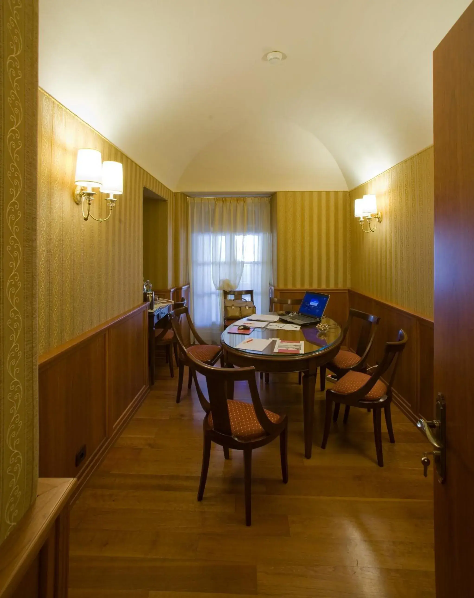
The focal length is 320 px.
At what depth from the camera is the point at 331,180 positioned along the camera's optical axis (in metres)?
4.85

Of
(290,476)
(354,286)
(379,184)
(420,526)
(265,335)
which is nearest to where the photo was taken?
(420,526)

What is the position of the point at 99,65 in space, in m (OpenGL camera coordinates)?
(-0.86, 1.46, -1.99)

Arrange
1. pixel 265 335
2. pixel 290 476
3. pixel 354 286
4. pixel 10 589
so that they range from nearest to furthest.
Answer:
pixel 10 589 < pixel 290 476 < pixel 265 335 < pixel 354 286

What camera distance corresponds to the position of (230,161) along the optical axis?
4793mm

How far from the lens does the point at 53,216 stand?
1846mm

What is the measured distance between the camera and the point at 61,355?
1.81 metres

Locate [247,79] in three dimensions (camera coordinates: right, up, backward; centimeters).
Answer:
(10, 200, -289)

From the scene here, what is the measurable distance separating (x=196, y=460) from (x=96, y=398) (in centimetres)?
86

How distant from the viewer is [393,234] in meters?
3.48

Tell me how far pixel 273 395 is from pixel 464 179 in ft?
9.82

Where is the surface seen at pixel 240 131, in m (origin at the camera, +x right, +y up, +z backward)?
(0.04, 2.37, -4.51)

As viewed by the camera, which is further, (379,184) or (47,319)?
(379,184)

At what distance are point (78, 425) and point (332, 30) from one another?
316 centimetres

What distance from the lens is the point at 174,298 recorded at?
4828mm

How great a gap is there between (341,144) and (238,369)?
371 centimetres

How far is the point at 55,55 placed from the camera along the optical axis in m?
1.69

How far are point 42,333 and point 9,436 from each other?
4.07 ft

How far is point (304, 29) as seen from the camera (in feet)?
7.24

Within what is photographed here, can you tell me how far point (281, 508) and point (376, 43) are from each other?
3.13m

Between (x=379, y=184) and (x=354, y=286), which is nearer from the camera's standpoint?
(x=379, y=184)

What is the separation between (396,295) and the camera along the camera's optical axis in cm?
345

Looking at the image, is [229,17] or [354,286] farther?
[354,286]
